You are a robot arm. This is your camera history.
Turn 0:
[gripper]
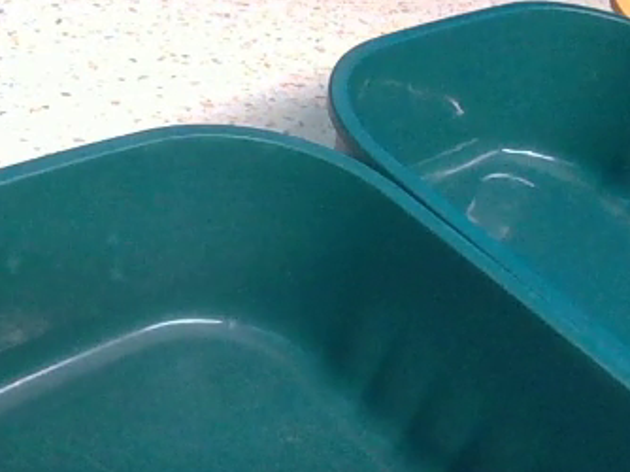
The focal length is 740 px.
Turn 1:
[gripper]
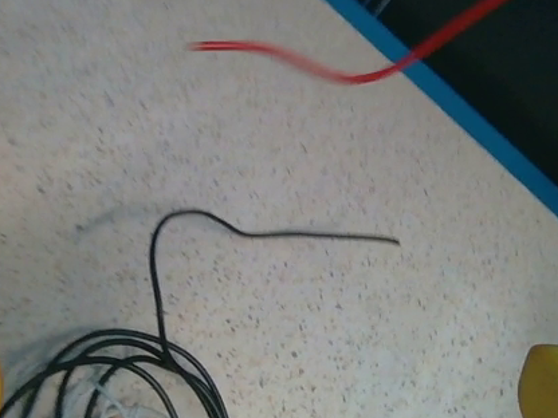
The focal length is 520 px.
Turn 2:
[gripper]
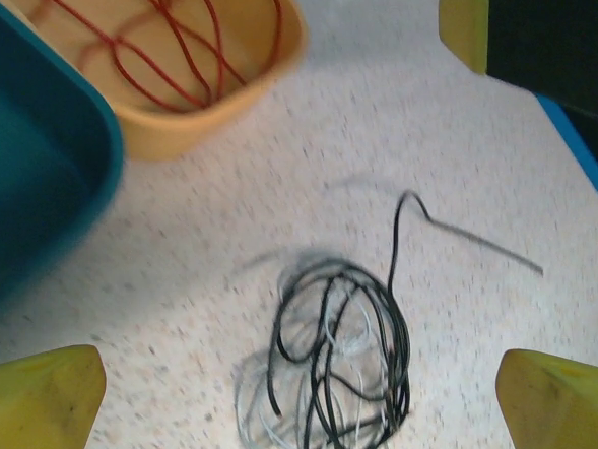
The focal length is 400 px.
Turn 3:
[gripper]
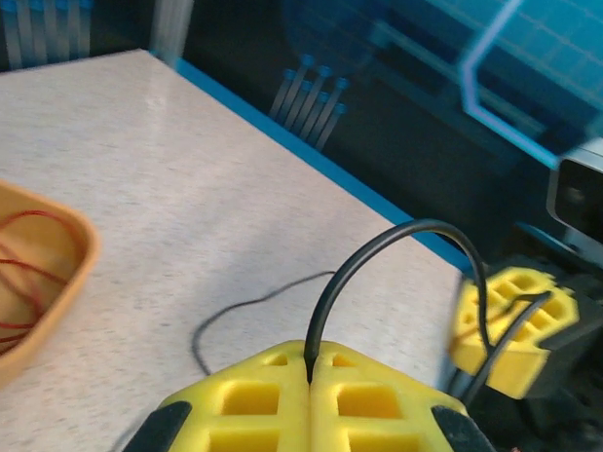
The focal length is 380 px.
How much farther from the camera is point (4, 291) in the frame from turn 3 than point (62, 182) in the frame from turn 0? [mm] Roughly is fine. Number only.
162
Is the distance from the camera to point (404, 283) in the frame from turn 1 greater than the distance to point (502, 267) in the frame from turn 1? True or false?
False
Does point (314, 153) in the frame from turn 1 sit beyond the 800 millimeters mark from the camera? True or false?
False
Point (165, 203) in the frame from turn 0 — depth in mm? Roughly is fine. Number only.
191
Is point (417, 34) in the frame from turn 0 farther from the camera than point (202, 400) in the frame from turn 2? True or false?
True
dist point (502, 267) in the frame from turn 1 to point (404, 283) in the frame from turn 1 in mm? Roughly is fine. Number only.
116
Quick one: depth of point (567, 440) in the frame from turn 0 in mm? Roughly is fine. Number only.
163
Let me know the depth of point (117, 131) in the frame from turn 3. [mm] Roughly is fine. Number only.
532
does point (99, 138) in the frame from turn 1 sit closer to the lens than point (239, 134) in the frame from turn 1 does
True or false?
True
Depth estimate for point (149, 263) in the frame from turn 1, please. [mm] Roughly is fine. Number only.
299
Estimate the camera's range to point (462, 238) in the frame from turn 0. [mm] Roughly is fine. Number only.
178
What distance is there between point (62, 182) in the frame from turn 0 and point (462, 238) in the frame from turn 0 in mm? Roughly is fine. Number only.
95
